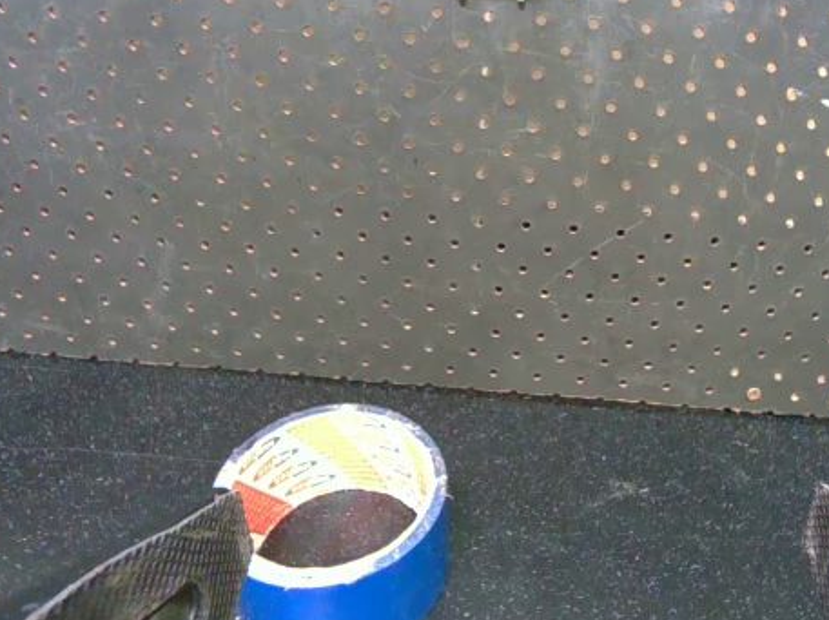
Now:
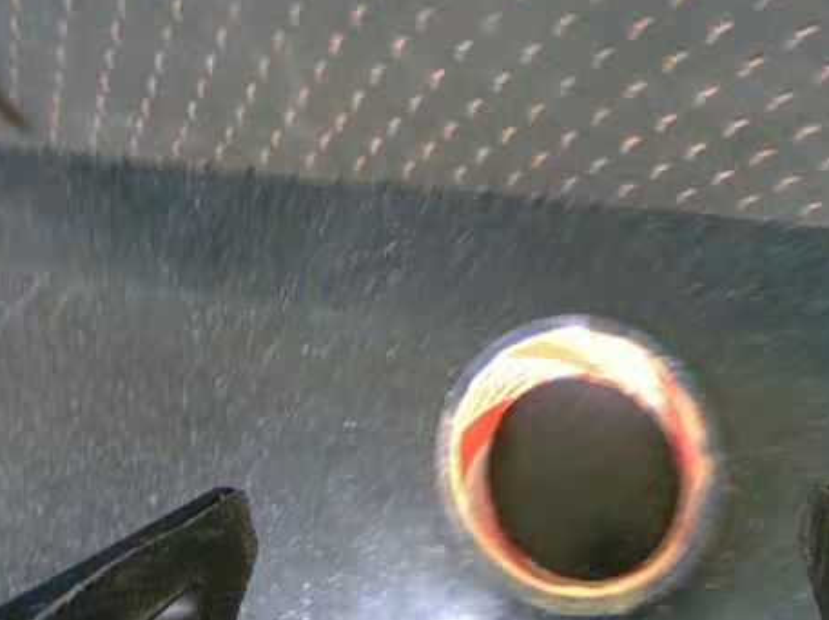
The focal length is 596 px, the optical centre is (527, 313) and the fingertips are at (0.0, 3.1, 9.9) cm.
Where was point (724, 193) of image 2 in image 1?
[478, 368]
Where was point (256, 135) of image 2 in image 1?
[112, 322]
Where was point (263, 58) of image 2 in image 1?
[143, 260]
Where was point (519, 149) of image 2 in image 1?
[328, 334]
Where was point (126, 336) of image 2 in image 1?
out of view
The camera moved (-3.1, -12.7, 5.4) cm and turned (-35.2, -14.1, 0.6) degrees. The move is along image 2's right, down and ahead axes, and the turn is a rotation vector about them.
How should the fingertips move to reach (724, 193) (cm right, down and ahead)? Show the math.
Match in image 1: (478, 368)
Lens distortion: small
Corrected for the turn = (478, 368) rotated by (35.2, 14.1, -0.6) degrees = (633, -34)
Shift in y = -34 − 193 = -227 px
Pixels from centre = -34 − 313 = -347 px
Depth = (focal length × move down − pixels from centre × move ahead) ÷ shift = (596 × (-12.7) − (-347) × 5.4) ÷ (-227) = (-7569.2 − (-1873.8)) ÷ (-227) = -5695.4 ÷ (-227) = 25.1 cm
Right of the camera = (x − centre x) × depth ÷ focal length = (724 − 527) × 25.1 ÷ 596 = 8.3 cm
Down from the camera = (y − centre y) × depth ÷ focal length = (193 − 313) × 25.1 ÷ 596 = -5.1 cm
Offset = (right, down, depth) − fingertips = (8.3, -5.1, 25.1) − (0.0, 3.1, 9.9) = (8.3, -8.2, 15.2) cm
Between the fingers? no
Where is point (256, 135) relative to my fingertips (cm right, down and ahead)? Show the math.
Match in image 1: (112, 322)
Lens distortion: small
Corrected for the turn = (112, 322) rotated by (35.2, 14.1, -0.6) degrees = (248, -62)
Shift in y = -62 − 135 = -197 px
Pixels from centre = -62 − 313 = -375 px
Depth = (focal length × move down − pixels from centre × move ahead) ÷ shift = (596 × (-12.7) − (-375) × 5.4) ÷ (-197) = (-7569.2 − (-2025)) ÷ (-197) = -5544.2 ÷ (-197) = 28.1 cm
Right of the camera ≈ -12.9 cm
Down from the camera ≈ -8.5 cm
Offset = (right, down, depth) − fingertips = (-12.9, -8.5, 28.1) − (0.0, 3.1, 9.9) = (-12.9, -11.6, 18.2) cm
Between the fingers? no
